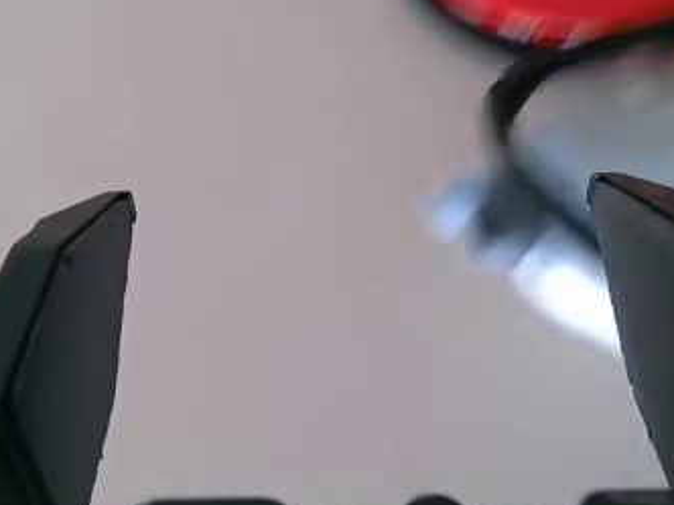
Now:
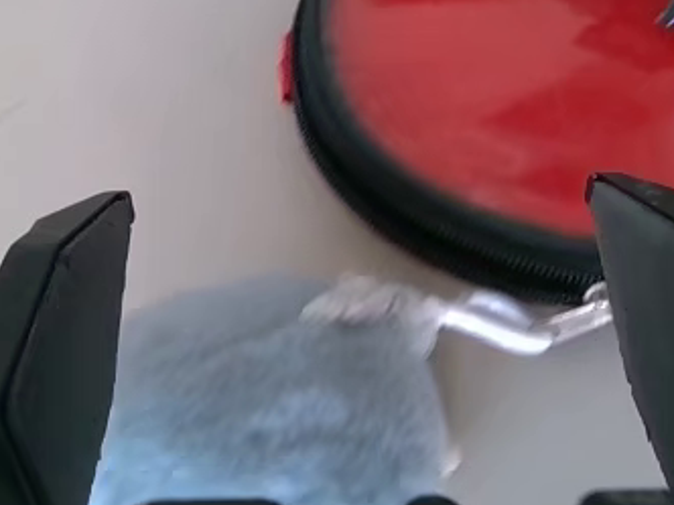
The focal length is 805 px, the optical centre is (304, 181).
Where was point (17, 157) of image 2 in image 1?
[396, 37]
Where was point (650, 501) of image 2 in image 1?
on the gripper
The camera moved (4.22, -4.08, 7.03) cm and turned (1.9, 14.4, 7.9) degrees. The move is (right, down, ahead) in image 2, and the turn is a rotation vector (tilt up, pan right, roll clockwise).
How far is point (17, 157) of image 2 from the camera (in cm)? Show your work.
Match in image 1: (396, 37)
Lens distortion: small
With the camera's turn undone = (396, 37) rotated by (-1.9, -14.4, -7.9) degrees = (174, 66)
Shift in x = 174 - 17 = 157 px
Pixels from centre = 174 - 304 = -130 px
Depth = (focal length * move right - pixels from centre * move ahead) / shift = (805 * 4.22 - (-130) * 7.03) / 157 = (3397.1 - (-913.9)) / 157 = 4311 / 157 = 27.5 cm
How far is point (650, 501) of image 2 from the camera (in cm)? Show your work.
Match in image 1: it moves with the camera, so can't triangulate
Depth: about 6.4 cm
